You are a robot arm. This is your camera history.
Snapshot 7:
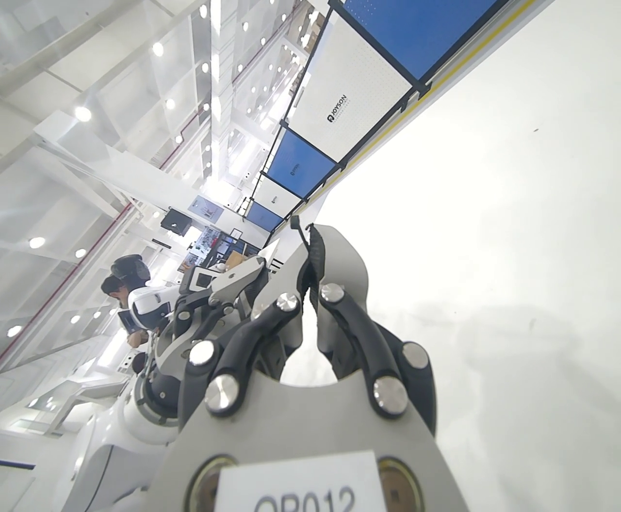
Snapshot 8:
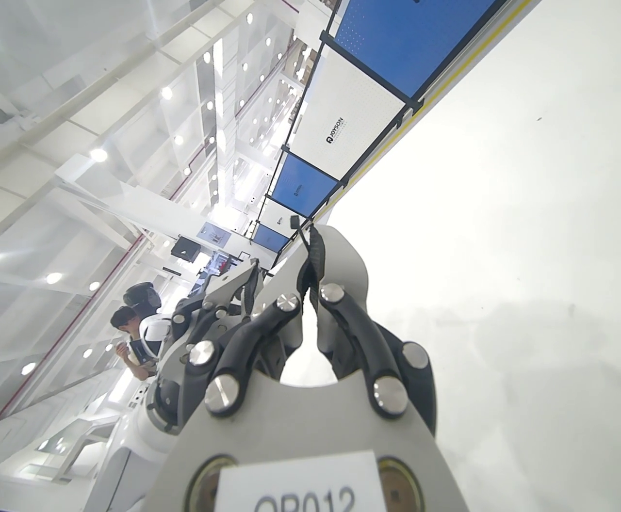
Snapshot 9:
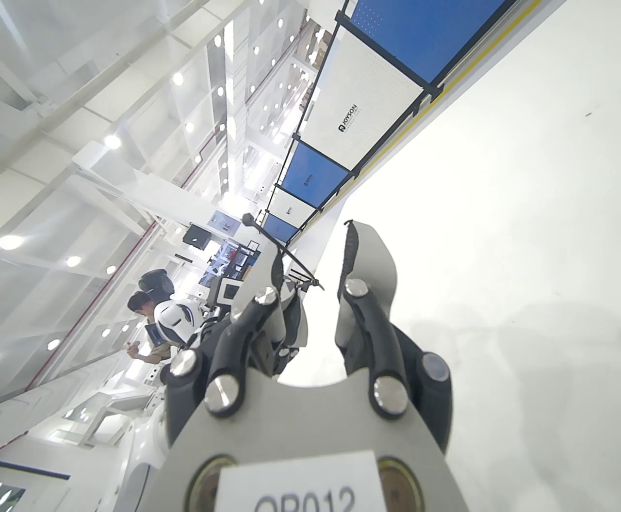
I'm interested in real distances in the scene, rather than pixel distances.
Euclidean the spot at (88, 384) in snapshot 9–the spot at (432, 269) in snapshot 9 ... 7.45 meters
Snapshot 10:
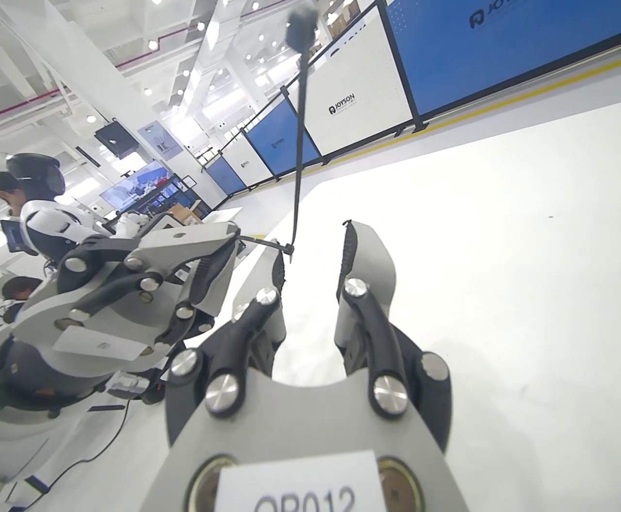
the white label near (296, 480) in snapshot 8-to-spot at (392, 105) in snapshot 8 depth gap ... 2.12 meters
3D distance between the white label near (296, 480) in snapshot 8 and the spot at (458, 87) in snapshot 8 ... 0.50 meters
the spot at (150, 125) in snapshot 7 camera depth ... 4.73 meters
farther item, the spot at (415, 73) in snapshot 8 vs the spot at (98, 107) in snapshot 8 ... the spot at (98, 107) in snapshot 8
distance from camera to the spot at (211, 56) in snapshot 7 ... 5.05 meters
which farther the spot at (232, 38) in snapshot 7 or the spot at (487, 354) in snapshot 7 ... the spot at (232, 38) in snapshot 7
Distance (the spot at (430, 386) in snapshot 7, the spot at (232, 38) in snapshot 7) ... 7.20 meters
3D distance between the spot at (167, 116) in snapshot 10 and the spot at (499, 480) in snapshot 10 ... 6.84 meters
